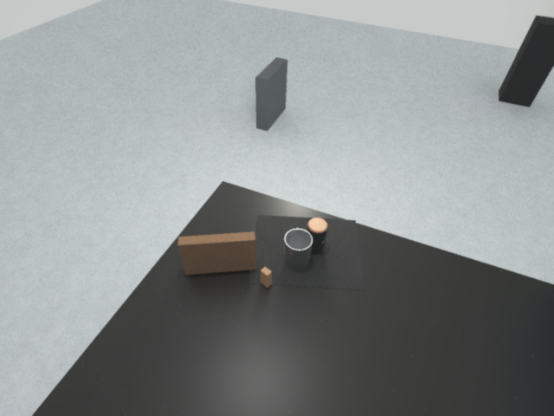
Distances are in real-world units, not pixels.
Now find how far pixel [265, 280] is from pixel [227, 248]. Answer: approximately 6.2 inches
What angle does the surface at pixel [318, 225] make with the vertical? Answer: approximately 90°
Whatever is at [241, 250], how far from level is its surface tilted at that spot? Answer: approximately 90°
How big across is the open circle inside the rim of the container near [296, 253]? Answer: approximately 3.3 inches
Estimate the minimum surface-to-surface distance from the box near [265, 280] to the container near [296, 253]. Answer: approximately 3.2 inches
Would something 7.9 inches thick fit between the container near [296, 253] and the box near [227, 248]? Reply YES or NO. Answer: NO
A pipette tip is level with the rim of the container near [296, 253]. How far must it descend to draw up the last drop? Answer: approximately 4.1 inches
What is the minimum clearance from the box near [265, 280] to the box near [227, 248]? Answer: approximately 1.8 inches
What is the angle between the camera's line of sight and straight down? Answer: approximately 45°
